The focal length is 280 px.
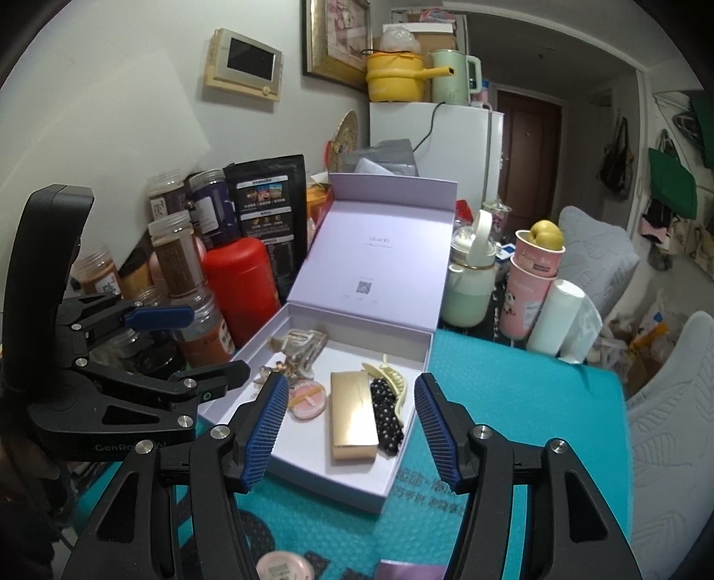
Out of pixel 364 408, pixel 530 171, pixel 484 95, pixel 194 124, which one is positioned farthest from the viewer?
pixel 530 171

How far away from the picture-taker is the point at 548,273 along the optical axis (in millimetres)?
332

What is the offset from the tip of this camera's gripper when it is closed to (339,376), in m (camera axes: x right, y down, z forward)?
(-0.015, 0.047, 0.182)

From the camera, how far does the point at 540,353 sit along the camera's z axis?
0.38 metres

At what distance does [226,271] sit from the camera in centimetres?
34.1

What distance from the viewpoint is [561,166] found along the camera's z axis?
236.0 cm

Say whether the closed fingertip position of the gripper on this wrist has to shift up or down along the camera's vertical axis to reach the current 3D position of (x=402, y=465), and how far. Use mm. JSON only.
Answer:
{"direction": "down", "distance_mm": 134}

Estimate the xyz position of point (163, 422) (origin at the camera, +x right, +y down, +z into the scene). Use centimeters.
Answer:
(-7.8, 4.9, 8.7)

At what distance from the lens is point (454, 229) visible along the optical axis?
16.40 inches

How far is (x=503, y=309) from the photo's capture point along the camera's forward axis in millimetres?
425

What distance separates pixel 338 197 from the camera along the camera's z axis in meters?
0.49

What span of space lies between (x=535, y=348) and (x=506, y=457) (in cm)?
41.4

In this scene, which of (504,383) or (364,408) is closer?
(364,408)

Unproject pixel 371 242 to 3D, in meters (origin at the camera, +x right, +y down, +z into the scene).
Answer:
(0.031, -0.097, 0.426)

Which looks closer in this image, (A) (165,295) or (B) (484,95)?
(A) (165,295)

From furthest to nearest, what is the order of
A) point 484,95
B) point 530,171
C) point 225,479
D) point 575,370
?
point 530,171 → point 484,95 → point 575,370 → point 225,479

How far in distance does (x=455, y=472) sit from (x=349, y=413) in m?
0.21

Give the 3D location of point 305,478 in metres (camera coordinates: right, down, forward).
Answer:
(-0.042, 0.161, 0.214)

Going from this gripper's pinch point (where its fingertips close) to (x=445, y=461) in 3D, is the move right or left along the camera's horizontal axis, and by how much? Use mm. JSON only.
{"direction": "right", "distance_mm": 29}

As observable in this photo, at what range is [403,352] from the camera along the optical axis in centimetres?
37.8

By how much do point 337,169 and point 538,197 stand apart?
3.54 m

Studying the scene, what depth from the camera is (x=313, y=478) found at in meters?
0.20

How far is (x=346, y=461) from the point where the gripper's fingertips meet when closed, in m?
0.18

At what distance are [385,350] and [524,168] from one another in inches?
148.24

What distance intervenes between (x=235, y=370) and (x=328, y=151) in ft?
2.96

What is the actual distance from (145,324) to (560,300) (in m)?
0.49

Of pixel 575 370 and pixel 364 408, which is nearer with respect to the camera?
pixel 364 408
